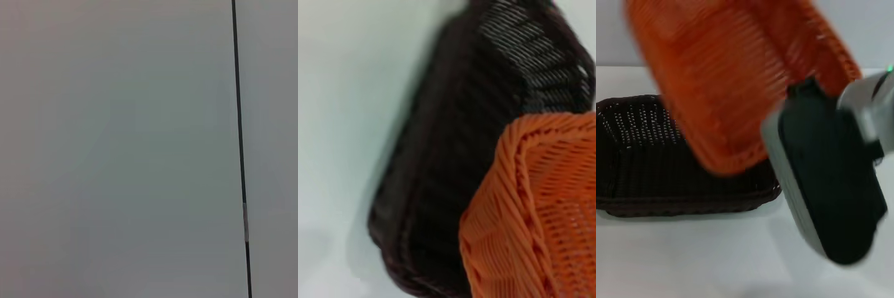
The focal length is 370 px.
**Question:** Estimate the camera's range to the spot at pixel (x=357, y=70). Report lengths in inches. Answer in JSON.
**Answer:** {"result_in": 13.1}

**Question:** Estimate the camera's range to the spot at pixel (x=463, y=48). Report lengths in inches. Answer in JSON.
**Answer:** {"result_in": 12.4}

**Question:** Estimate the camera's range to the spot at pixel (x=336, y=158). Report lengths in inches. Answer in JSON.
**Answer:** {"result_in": 12.6}

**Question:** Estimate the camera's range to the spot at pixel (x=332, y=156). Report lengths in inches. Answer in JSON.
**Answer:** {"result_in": 12.6}

